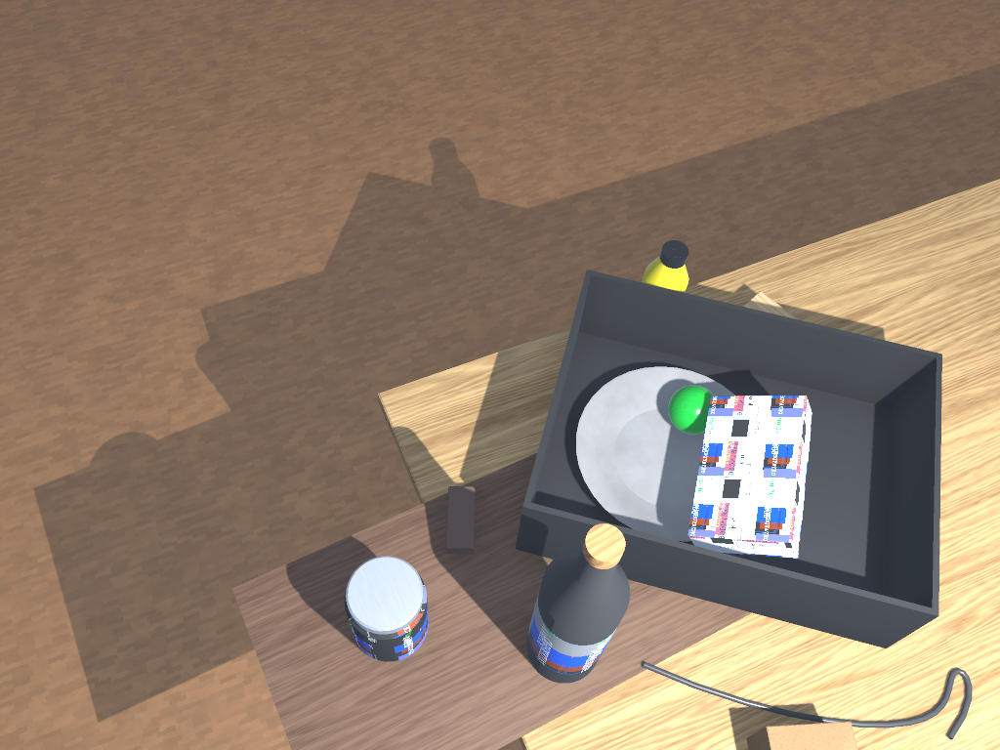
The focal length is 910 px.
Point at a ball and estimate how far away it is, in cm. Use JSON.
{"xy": [689, 408], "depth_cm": 102.0}
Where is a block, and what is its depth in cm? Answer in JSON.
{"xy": [460, 520], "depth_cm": 98.3}
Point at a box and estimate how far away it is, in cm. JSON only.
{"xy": [752, 476], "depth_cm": 93.5}
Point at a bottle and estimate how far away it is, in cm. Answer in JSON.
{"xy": [579, 606], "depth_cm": 74.1}
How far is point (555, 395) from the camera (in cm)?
95.1
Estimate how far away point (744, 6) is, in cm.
272.9
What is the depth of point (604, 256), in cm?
222.1
